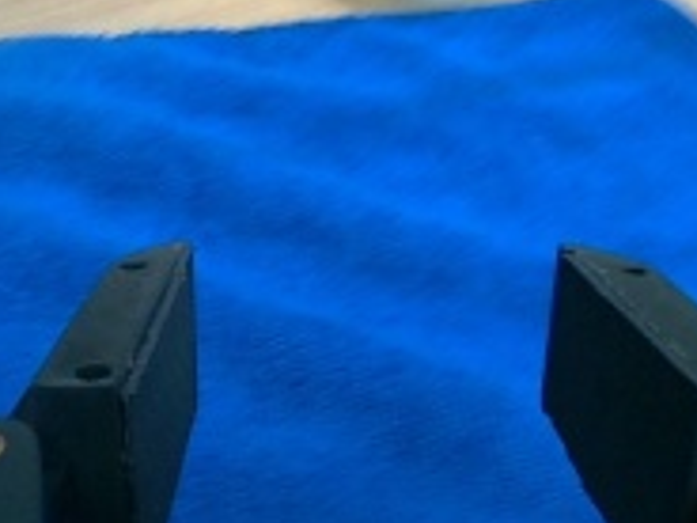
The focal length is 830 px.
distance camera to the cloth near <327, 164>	21.2 centimeters
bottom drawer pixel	Not found
